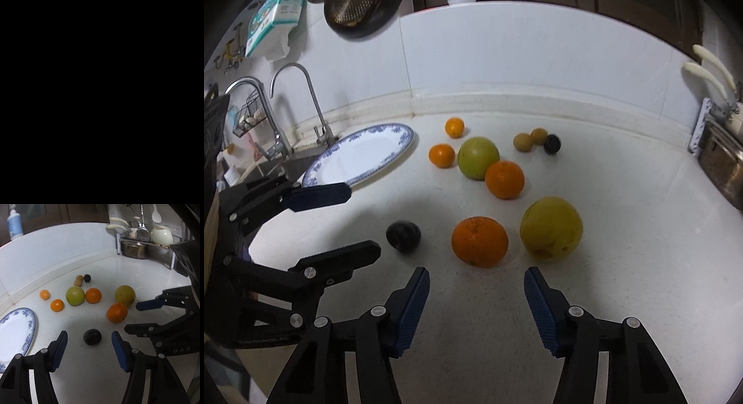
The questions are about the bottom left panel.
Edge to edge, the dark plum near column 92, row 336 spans 3.0cm.
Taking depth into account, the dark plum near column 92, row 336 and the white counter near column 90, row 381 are 7.3cm apart.
